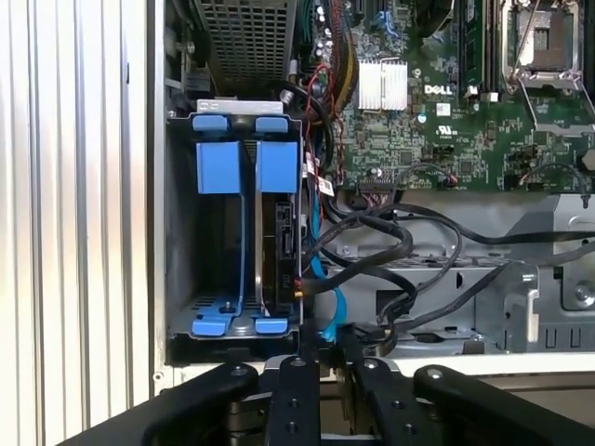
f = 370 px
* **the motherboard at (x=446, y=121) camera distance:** 13.4 inches.
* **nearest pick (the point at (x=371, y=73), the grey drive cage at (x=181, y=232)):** The grey drive cage at (x=181, y=232).
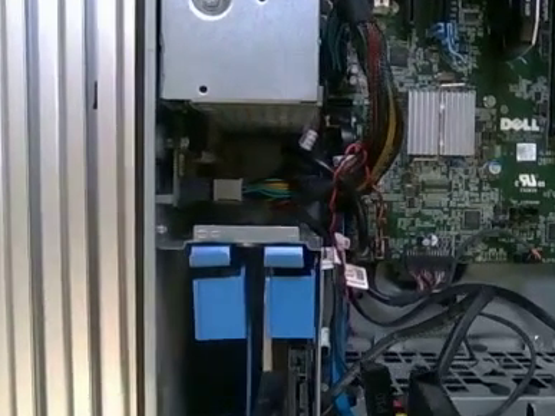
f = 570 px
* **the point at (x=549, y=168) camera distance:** 14.7 inches.
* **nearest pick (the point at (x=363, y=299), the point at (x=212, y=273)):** The point at (x=212, y=273).
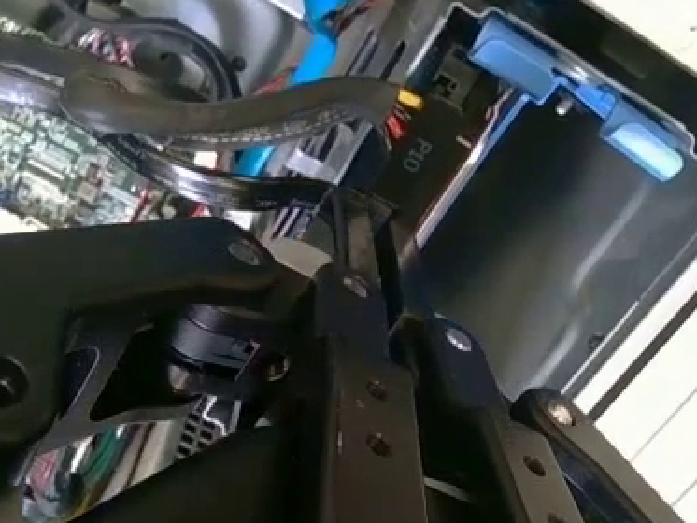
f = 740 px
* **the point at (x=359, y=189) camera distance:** 6.5 inches.
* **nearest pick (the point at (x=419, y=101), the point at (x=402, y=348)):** The point at (x=402, y=348).
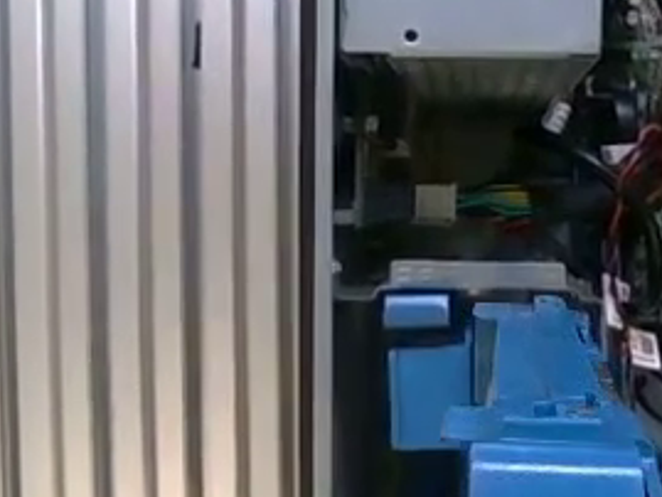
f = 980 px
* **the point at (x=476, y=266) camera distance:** 9.7 inches.
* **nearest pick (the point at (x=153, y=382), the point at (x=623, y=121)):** The point at (x=623, y=121).
